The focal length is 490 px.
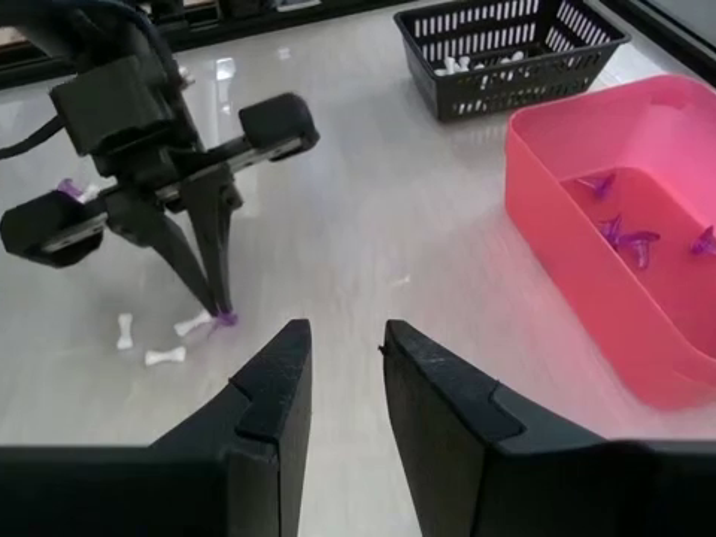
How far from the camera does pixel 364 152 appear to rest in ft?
1.301

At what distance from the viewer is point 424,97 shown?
0.428 m

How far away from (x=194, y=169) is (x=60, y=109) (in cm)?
7.4

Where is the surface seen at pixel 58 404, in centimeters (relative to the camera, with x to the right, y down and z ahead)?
(-17.7, 8.1, 27.1)

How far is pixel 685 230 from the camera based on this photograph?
326 mm

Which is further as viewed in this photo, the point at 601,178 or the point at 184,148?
the point at 601,178

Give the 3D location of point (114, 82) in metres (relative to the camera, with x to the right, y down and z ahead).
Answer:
(-0.115, -0.088, 0.218)

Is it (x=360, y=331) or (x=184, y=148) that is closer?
(x=184, y=148)

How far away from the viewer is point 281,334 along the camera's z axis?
0.097 m

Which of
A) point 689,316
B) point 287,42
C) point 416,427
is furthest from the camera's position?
point 287,42

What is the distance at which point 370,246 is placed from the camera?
13.22 inches

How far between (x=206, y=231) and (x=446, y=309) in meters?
0.151

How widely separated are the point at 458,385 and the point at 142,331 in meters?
0.272

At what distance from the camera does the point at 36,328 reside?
0.304 meters

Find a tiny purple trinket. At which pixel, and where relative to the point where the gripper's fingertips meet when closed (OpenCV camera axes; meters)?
(224,316), offset (-0.085, 0.013, 0.194)

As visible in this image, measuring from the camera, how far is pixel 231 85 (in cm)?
47.1

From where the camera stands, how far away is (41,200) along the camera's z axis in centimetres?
25.4

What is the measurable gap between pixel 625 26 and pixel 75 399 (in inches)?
22.44
